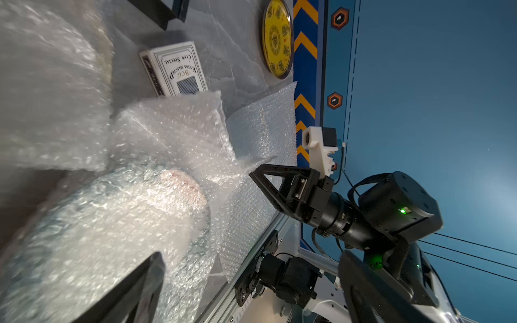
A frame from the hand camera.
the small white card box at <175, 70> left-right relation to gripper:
left
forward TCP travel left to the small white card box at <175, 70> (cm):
16.8
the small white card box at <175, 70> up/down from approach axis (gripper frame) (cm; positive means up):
7.9
